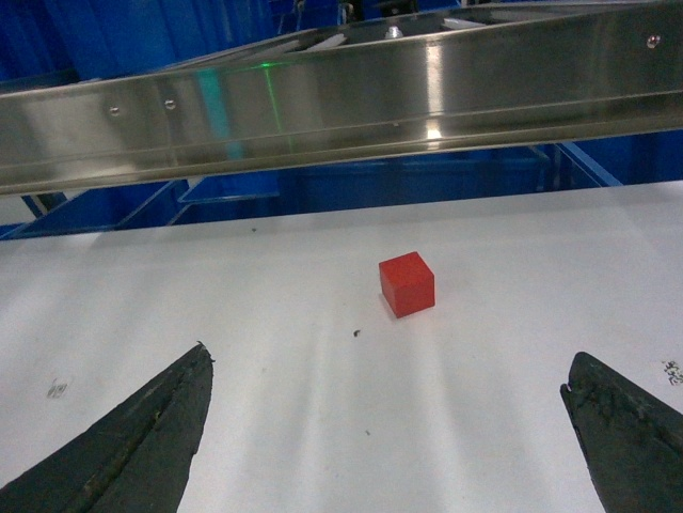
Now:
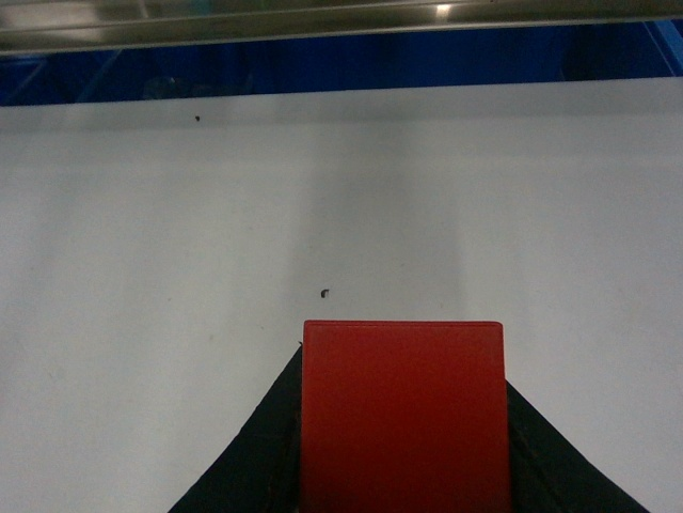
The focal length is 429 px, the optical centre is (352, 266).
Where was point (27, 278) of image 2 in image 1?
[113, 338]
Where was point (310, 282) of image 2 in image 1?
[344, 327]
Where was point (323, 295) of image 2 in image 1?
[356, 334]
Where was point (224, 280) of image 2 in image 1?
[275, 329]
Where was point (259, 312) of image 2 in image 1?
[304, 349]
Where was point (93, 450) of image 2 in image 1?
hidden
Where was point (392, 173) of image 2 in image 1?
[404, 254]
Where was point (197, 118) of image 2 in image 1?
[254, 229]
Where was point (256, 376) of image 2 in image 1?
[302, 394]
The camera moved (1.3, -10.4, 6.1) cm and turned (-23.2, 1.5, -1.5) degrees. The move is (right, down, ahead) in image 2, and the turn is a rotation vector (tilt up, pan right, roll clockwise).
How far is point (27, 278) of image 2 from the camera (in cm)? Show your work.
Same point in image 1: (113, 338)
Lens distortion: small
Corrected for the turn = (113, 338) rotated by (23.2, -1.5, 1.5) degrees = (94, 155)
Parallax in y = 155 − 278 = -123 px
Pixels from centre = 155 − 266 = -111 px
Depth = (focal length × move down − pixels from centre × move ahead) ÷ parallax = (429 × (-10.4) − (-111) × 6.1) ÷ (-123) = (-4461.6 − (-677.1)) ÷ (-123) = -3784.5 ÷ (-123) = 30.8 cm
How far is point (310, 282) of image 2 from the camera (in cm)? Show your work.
Same point in image 1: (344, 327)
Lens distortion: small
Corrected for the turn = (344, 327) rotated by (23.2, -1.5, 1.5) degrees = (333, 150)
Parallax in y = 150 − 282 = -132 px
Pixels from centre = 150 − 266 = -116 px
Depth = (focal length × move down − pixels from centre × move ahead) ÷ parallax = (429 × (-10.4) − (-116) × 6.1) ÷ (-132) = (-4461.6 − (-707.6)) ÷ (-132) = -3754 ÷ (-132) = 28.4 cm
